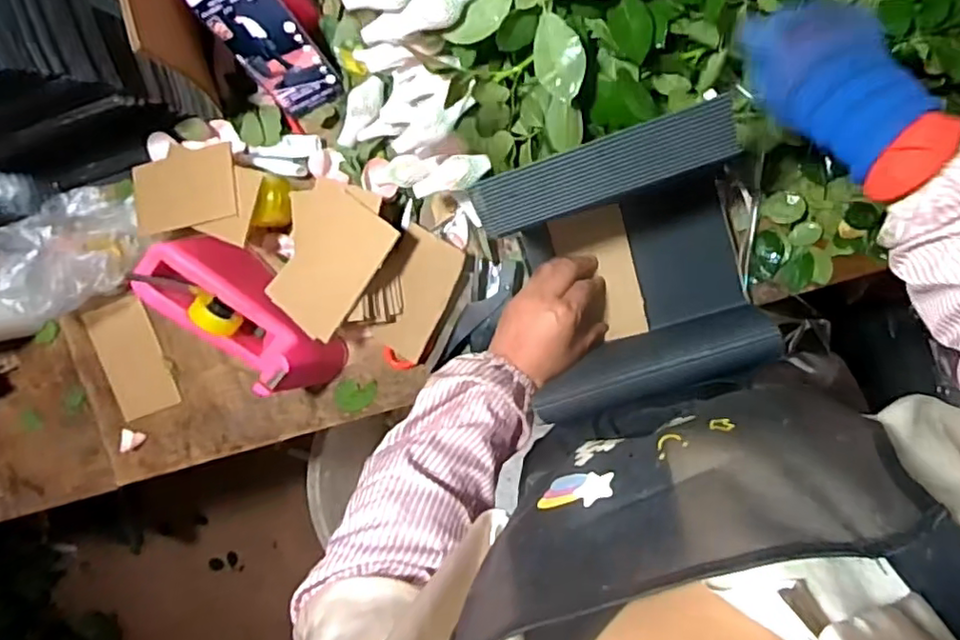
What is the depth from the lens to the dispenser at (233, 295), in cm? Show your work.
Opposite edges: (154, 243), (329, 383)
Physical size across the line of sight ≈ 23.5 cm
Size in pixels = √((329 − 154)² + (383 − 243)²) = 224 px
Focal length ≈ 620 px
Distance = focal length × physical size / size in pixels = 620 × 23.5 / 224 = 65.0 cm
